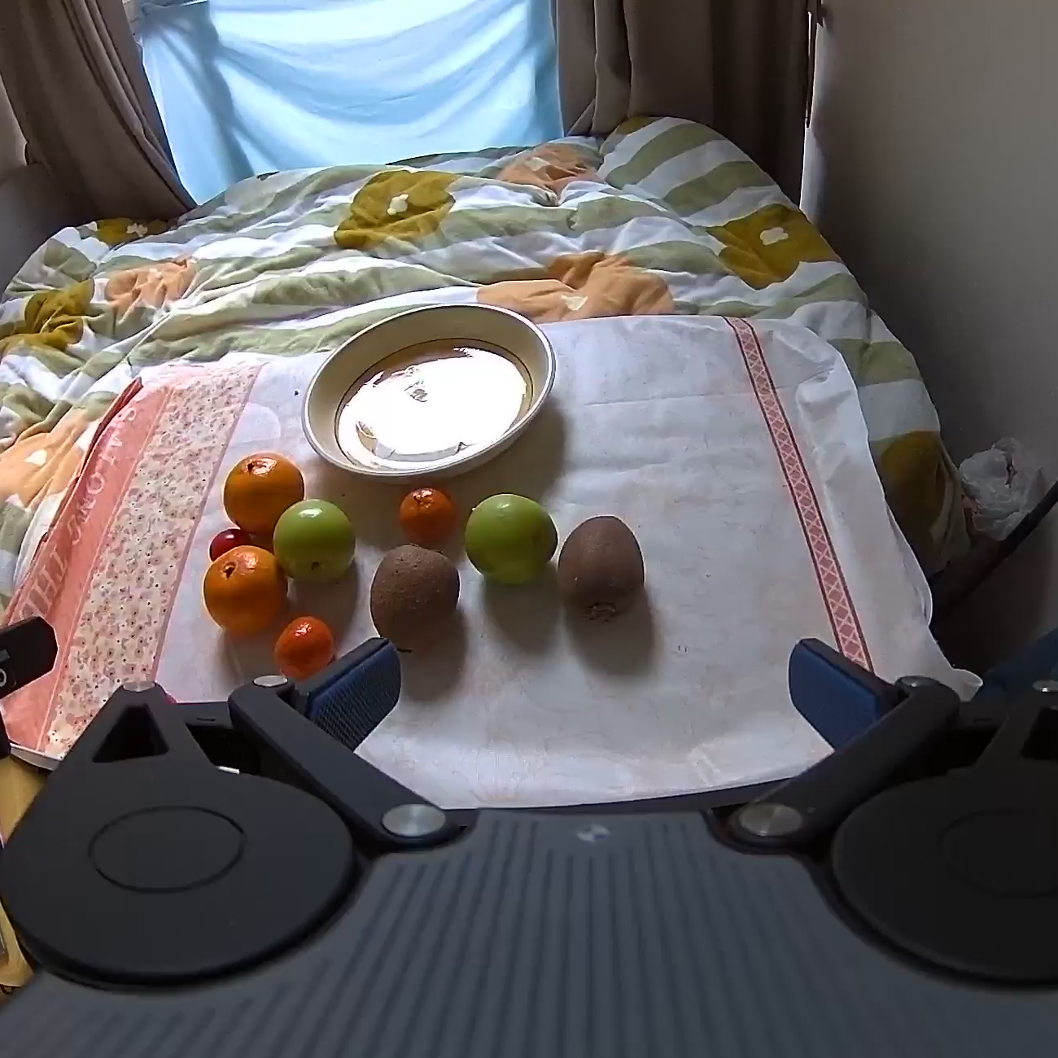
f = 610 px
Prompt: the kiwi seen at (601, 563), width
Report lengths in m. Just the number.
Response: 0.050

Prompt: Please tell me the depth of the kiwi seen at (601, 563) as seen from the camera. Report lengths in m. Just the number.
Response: 0.341

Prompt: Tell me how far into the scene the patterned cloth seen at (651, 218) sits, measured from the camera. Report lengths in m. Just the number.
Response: 0.945

